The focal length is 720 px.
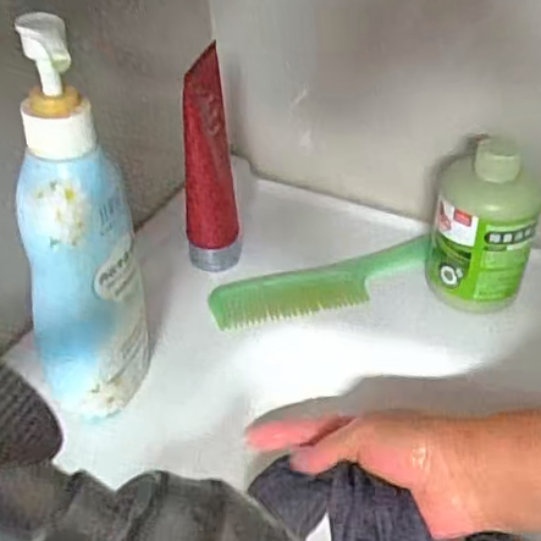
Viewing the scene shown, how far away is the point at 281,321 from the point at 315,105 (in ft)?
0.603

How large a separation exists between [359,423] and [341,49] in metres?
0.293

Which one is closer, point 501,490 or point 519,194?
point 501,490

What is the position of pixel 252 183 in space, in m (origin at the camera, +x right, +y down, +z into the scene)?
(-0.016, -0.077, 0.656)

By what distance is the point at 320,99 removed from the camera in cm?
57.9

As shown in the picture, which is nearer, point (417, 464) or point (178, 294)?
point (417, 464)

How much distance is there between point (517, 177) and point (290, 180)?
23.5 centimetres

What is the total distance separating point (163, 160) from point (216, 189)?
64mm

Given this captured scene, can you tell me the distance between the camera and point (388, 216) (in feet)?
1.993

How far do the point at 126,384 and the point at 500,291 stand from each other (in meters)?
0.252

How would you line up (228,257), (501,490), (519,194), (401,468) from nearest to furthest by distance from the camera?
(501,490)
(401,468)
(519,194)
(228,257)

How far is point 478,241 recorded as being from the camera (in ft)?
1.519

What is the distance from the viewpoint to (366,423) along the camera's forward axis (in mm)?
416

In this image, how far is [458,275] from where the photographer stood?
486 millimetres

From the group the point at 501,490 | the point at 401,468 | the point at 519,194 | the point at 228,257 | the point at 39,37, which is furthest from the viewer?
the point at 228,257

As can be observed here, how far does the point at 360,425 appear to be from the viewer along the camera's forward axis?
41.8cm

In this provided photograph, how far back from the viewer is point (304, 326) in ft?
1.678

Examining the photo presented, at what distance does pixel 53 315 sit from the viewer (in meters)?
0.391

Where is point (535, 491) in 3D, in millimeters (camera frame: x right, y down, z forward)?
(134, 112, 349)

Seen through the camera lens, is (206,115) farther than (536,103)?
No

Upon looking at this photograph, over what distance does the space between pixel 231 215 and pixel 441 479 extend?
0.797ft

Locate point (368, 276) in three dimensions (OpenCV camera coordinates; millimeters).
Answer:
(73, 5, 541)

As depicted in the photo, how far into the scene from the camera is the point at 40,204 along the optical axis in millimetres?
351
